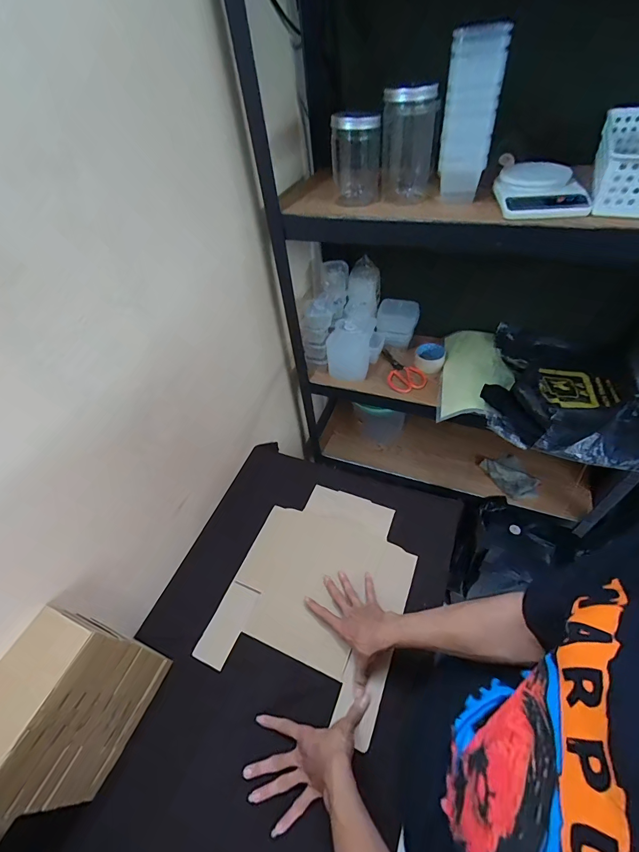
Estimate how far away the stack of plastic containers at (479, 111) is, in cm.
59.9
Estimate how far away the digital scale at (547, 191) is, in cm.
60.9
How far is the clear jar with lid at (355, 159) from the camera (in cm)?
69.0
